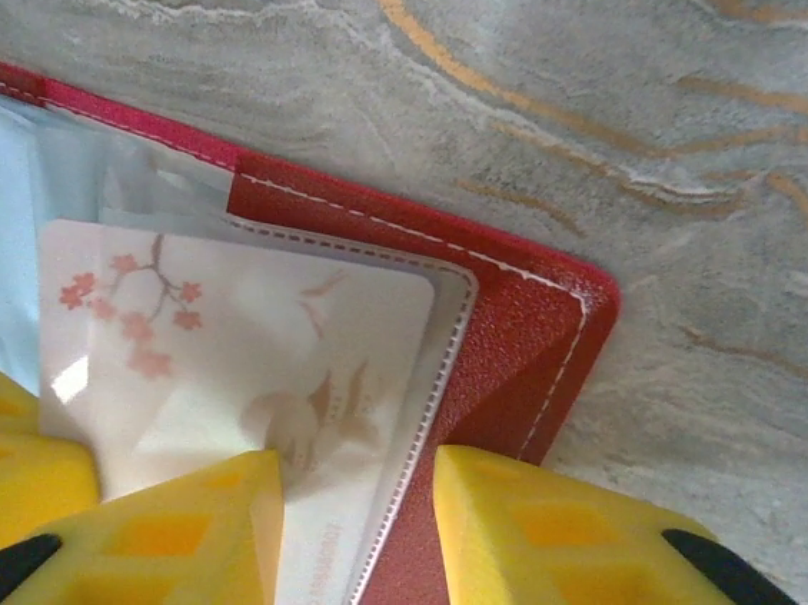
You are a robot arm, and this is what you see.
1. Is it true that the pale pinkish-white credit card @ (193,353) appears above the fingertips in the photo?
Yes
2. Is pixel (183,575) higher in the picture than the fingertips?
No
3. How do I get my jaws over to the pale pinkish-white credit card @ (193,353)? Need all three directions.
Left: 0.026 metres, up: 0.024 metres, forward: 0.001 metres
